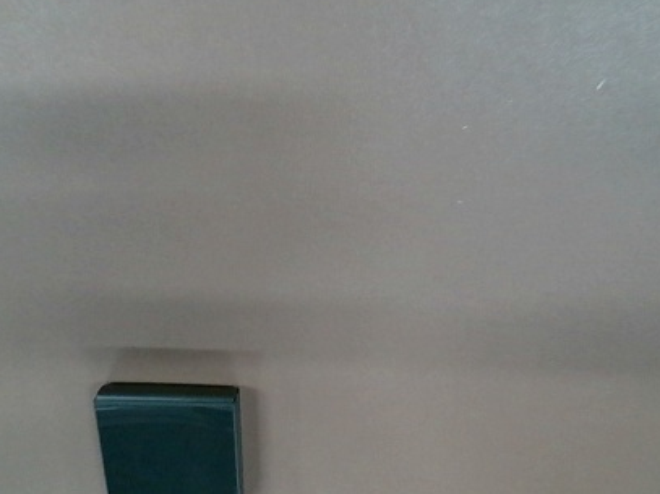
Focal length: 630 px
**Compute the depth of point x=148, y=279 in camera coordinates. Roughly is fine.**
12 in

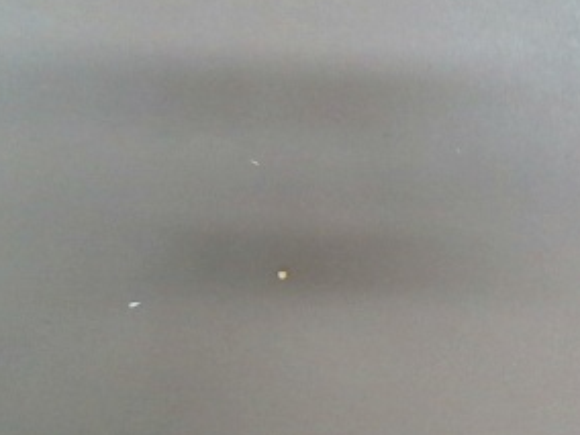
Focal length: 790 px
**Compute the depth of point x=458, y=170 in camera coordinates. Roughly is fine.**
16 in

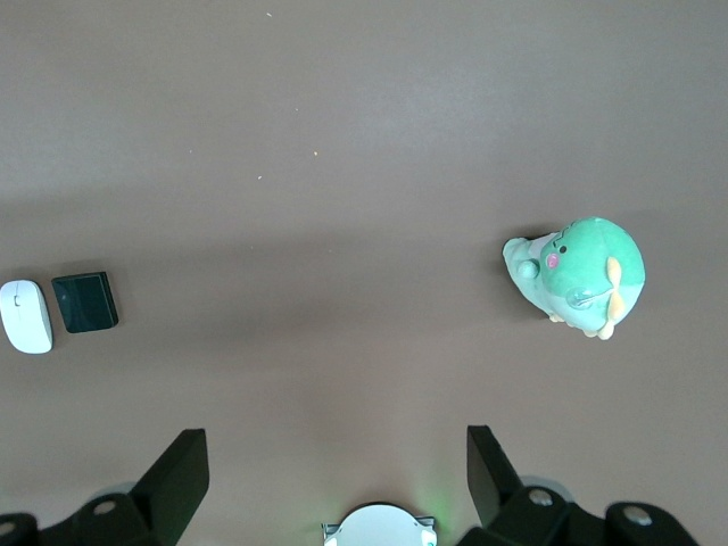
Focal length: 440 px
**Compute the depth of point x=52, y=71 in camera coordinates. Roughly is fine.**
22 in

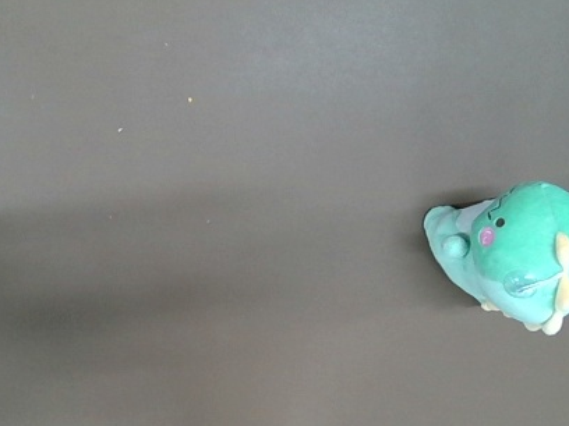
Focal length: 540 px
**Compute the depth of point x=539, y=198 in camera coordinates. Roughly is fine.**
18 in

